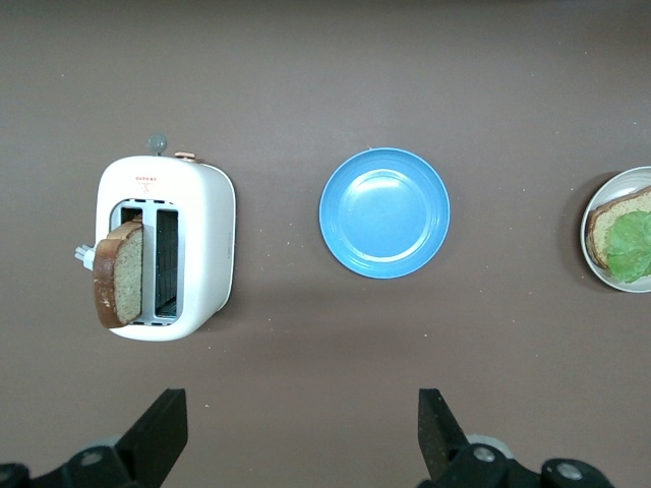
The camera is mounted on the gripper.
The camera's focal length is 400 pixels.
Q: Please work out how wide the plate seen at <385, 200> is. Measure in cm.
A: 19.8 centimeters
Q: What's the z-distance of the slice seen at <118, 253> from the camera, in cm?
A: 39.8 centimeters
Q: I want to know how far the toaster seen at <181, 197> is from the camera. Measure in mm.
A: 454 millimeters
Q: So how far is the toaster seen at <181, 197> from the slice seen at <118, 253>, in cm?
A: 9.5 centimeters
